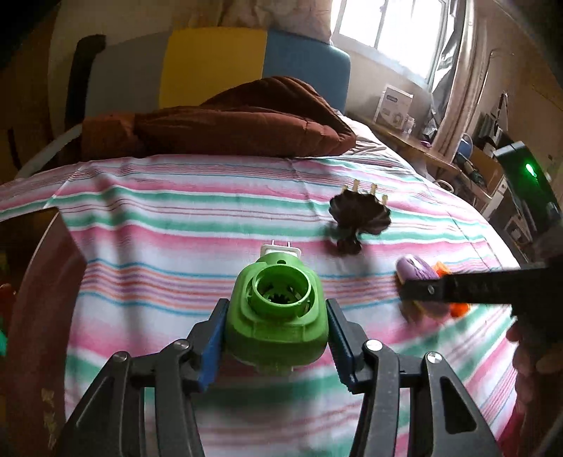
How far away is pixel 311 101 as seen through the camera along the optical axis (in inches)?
13.59

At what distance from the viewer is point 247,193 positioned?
9.18 inches

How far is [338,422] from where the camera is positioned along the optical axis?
0.296 feet

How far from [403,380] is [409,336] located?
10.5cm

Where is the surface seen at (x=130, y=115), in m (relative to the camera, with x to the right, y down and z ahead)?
(-0.260, -0.230, 0.265)

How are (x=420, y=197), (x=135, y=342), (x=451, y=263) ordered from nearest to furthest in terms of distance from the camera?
(x=135, y=342) < (x=451, y=263) < (x=420, y=197)

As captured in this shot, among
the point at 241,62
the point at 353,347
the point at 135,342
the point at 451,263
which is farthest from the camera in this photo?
the point at 241,62

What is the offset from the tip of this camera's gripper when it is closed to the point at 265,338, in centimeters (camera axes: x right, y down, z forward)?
(-0.4, 0.3, -4.9)

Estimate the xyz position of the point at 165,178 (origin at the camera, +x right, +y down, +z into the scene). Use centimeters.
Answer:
(-13.3, -8.0, 22.7)

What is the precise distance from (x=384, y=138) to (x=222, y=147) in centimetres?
82.0

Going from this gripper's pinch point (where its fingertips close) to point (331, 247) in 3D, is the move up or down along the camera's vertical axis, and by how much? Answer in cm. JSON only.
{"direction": "up", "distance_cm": 3.3}

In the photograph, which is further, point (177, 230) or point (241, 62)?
point (241, 62)

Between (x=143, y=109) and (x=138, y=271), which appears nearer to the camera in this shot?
(x=138, y=271)

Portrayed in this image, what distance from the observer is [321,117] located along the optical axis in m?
0.33

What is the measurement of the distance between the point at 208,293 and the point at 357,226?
5.73 inches

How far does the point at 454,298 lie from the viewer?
3.54 inches

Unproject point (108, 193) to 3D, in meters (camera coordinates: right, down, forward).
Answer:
(-0.190, -0.058, 0.185)

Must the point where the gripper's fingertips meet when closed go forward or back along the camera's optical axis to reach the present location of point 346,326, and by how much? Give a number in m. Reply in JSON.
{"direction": "back", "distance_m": 0.043}

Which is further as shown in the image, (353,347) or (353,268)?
(353,268)

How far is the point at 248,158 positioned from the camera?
29.8cm

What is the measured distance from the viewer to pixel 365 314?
5.99 inches

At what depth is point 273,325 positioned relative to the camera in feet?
0.28

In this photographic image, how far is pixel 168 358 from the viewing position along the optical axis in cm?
6.3

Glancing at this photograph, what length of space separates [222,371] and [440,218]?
40.8 centimetres

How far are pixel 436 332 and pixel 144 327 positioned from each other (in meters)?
0.23

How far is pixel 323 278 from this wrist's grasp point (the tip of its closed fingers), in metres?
0.06

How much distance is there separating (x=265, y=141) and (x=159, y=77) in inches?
25.99
